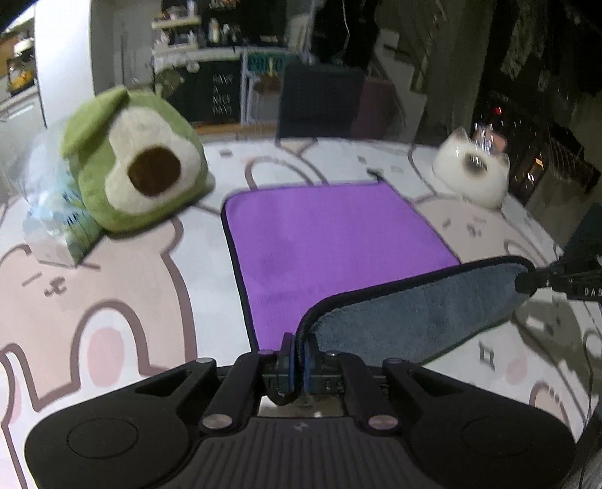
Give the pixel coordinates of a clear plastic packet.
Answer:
[49,222]

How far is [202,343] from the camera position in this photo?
23.5 centimetres

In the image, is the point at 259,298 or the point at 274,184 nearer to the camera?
the point at 259,298

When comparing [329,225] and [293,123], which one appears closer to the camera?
[329,225]

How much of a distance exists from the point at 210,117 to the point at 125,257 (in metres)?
1.878

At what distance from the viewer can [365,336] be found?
0.182m

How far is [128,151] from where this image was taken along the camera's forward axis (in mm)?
257

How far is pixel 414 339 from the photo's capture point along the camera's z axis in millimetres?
202

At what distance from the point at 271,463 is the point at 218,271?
10.22 inches

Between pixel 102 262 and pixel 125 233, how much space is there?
0.175ft

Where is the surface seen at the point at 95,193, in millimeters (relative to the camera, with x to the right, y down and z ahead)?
(-234, -93, 249)

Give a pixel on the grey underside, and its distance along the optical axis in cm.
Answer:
(410,320), 19.7 cm

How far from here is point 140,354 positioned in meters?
0.216

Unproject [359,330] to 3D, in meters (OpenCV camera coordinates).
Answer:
(0.039, 0.036, 0.180)

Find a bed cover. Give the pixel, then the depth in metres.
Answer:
[124,286], 0.259 metres

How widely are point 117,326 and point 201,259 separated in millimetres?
119

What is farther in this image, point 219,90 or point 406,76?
point 406,76

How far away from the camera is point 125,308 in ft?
0.798

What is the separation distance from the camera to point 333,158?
0.503 m

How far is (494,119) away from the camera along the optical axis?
2017 mm
